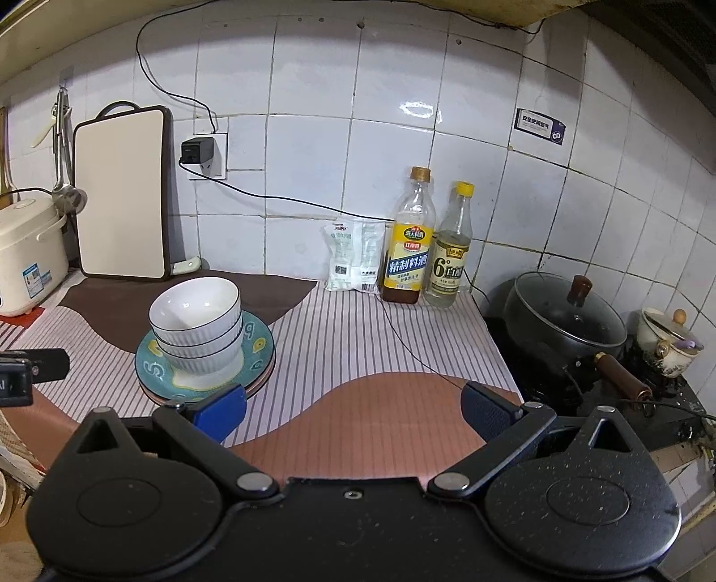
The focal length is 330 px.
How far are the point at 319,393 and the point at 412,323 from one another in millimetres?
246

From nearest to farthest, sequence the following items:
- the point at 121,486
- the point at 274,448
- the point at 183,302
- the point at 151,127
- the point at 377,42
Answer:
the point at 121,486
the point at 274,448
the point at 183,302
the point at 377,42
the point at 151,127

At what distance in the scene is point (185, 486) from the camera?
0.166ft

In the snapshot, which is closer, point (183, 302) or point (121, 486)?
point (121, 486)

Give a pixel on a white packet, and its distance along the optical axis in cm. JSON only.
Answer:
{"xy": [353, 254], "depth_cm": 64.3}

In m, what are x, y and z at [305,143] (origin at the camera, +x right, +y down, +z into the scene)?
(-0.088, -0.306, 0.561)

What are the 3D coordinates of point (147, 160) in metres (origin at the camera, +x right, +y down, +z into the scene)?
(-0.412, -0.299, 0.526)

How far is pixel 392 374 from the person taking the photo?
49.4 centimetres

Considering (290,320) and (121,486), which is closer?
(121,486)

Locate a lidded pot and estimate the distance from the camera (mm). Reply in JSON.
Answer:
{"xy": [566, 320], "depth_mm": 477}

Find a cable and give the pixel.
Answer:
[402,340]

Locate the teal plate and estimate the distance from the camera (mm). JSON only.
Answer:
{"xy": [257, 345], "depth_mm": 468}

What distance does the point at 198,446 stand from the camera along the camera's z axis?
0.220 ft

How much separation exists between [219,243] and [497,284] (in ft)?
2.071

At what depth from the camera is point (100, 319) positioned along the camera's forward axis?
50.8cm

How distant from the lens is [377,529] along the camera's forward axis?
0.151 feet

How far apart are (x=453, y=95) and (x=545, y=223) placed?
1.116 ft

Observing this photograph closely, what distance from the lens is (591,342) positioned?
1.427 ft

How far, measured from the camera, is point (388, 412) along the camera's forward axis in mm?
433

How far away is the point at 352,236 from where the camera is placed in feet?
2.100

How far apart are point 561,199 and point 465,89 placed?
316mm
